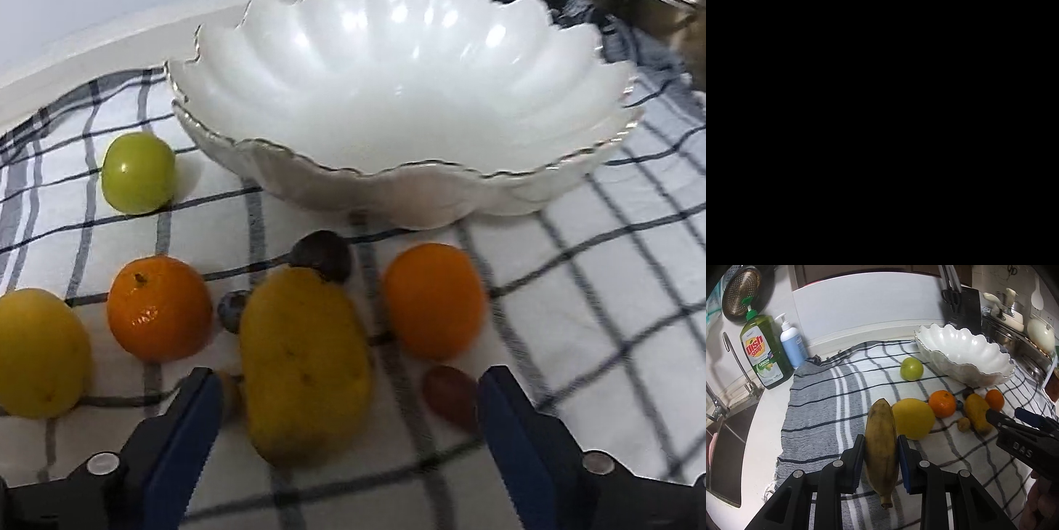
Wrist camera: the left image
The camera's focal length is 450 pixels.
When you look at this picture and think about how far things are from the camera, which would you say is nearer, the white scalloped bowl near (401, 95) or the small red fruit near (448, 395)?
Should be the small red fruit.
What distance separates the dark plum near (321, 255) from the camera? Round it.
Maybe 20 cm.
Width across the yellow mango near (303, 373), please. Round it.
4 cm wide.
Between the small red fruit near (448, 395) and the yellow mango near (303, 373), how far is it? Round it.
About 6 cm, straight-line.
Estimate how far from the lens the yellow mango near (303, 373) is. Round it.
Around 15 cm.
